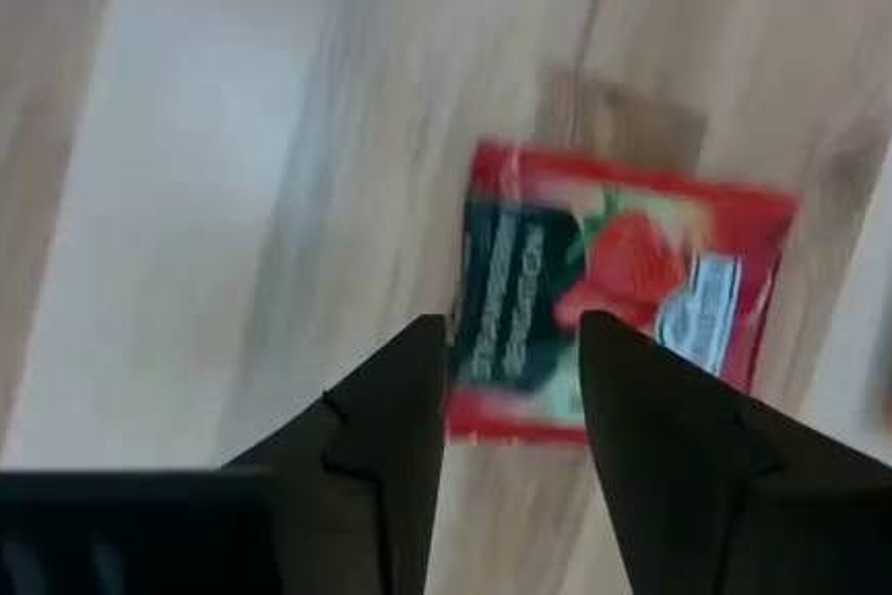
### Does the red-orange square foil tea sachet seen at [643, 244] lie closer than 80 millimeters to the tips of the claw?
yes

